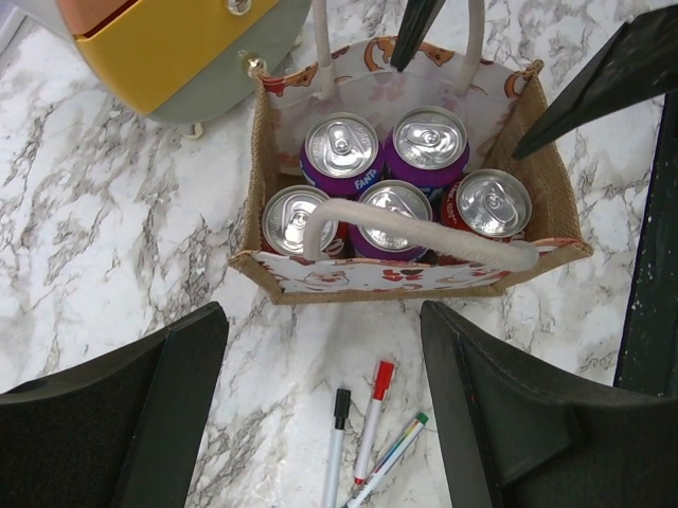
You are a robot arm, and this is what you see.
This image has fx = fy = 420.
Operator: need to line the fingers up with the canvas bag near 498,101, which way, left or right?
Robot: Right
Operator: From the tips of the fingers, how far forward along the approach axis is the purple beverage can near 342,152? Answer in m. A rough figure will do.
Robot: 0.17 m
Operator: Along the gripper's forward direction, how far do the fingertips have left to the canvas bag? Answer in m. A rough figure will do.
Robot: 0.20 m
